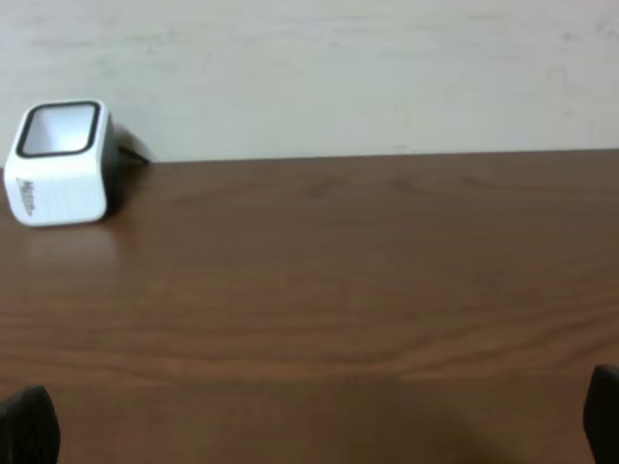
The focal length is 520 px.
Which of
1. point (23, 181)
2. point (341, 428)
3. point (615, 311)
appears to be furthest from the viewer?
point (23, 181)

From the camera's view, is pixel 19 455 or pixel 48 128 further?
pixel 48 128

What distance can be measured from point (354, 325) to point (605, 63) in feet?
1.402

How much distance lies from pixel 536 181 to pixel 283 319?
1.078 feet

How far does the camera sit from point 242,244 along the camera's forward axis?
1.492 feet

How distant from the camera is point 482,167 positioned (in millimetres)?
576

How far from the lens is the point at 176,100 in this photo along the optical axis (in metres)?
0.581

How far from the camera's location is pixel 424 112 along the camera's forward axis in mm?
585

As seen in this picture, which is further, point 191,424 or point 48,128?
point 48,128

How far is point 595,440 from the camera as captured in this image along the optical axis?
91 mm

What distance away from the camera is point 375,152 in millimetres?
610

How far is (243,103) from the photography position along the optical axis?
58.3cm

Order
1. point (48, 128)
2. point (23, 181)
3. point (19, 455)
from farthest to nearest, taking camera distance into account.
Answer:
point (48, 128) → point (23, 181) → point (19, 455)

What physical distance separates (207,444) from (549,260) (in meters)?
0.302

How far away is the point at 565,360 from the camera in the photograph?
0.324 meters

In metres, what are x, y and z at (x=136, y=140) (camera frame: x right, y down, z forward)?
(-0.202, -0.107, 0.606)

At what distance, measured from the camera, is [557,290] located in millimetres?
385

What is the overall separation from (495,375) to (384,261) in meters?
0.137

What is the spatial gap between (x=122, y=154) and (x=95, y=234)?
16.8cm

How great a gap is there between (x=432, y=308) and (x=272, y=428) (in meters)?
0.149

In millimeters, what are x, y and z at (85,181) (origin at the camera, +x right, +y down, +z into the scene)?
(-204, -46, 472)

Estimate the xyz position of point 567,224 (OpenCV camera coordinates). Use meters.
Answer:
(0.232, -0.006, 0.466)

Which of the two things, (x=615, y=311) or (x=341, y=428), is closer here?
(x=341, y=428)
